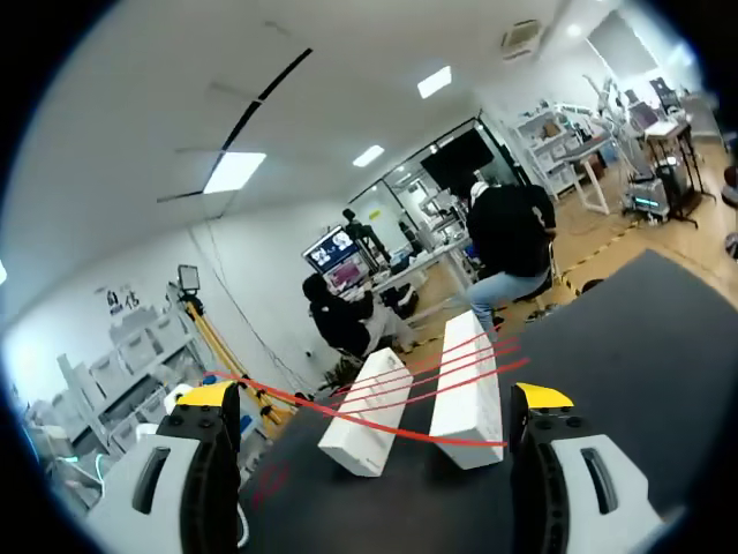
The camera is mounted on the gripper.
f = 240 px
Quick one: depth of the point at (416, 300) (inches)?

144.2 in

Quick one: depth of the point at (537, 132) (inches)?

117.6 in

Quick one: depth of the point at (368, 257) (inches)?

133.9 in

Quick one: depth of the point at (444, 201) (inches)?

123.3 in

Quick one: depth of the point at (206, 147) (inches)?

58.2 in

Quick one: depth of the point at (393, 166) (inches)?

213.4 in

